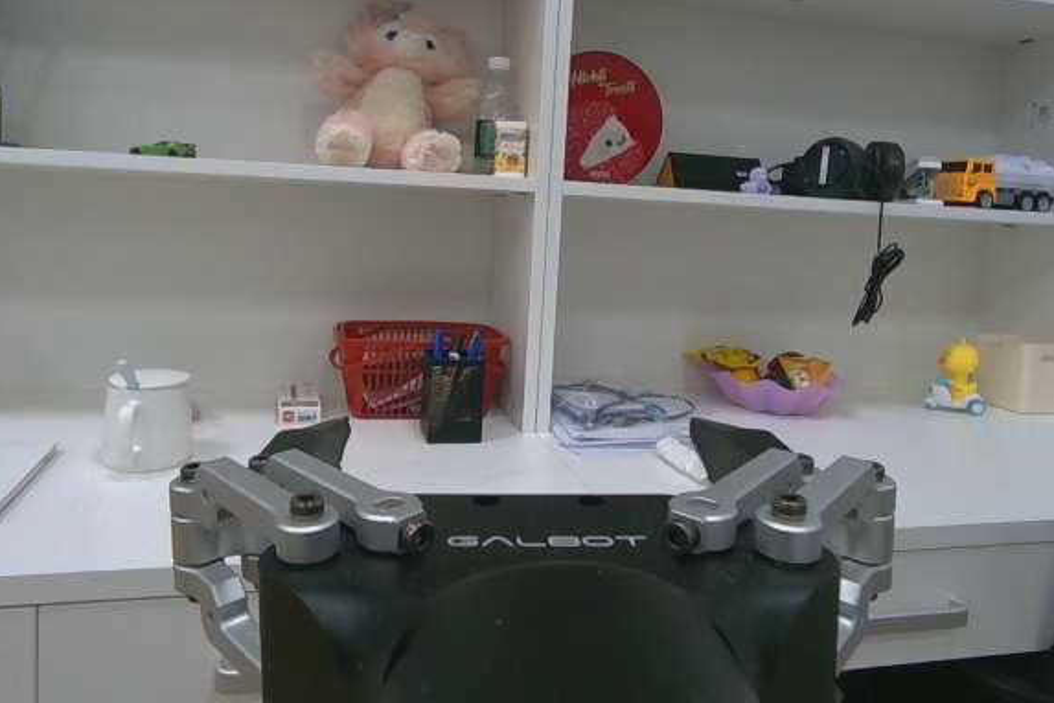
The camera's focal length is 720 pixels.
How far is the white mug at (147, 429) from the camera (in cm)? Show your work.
True size ≈ 11.3 cm
Edge pixels: (144, 473), (153, 369)
Size in pixels = √((153 − 144)² + (473 − 369)²) = 104 px
Depth = focal length × true size / size in pixels = 720 × 11.3 / 104 = 78.2 cm
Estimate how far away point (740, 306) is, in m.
1.307
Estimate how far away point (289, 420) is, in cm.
96.0
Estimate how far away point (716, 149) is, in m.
1.275
